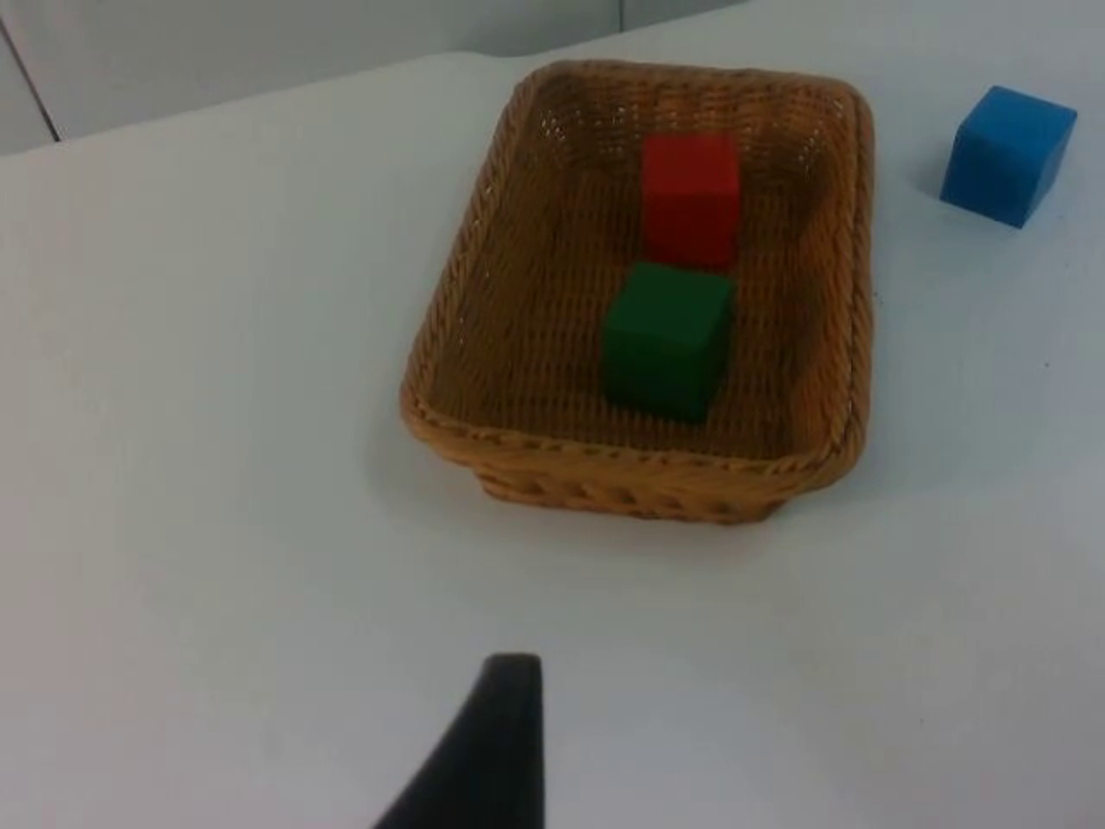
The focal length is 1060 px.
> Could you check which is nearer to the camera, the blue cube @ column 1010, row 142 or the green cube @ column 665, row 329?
The green cube.
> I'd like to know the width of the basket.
Around 7.7 inches.
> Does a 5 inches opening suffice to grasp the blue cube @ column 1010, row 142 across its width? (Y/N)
Y.
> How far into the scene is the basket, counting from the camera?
Around 20.4 inches.
